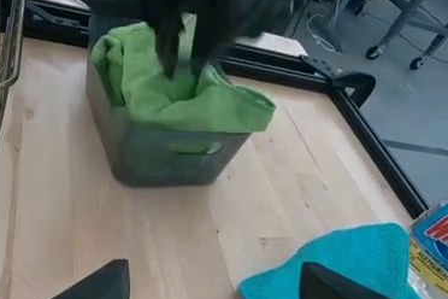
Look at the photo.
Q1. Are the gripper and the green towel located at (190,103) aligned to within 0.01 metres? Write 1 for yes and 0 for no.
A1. 0

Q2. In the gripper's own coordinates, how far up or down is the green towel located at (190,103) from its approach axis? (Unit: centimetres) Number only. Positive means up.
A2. 2.3

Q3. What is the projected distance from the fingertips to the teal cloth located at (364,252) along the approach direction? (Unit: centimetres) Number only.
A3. 20.7

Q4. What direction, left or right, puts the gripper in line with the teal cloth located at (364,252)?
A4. right

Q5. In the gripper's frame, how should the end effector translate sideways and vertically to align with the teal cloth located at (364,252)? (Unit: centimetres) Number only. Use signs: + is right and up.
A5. (14.7, -10.0)

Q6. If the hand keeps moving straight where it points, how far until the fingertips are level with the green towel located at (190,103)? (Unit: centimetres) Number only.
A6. 22.9

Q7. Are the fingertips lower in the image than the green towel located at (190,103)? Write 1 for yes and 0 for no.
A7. 1

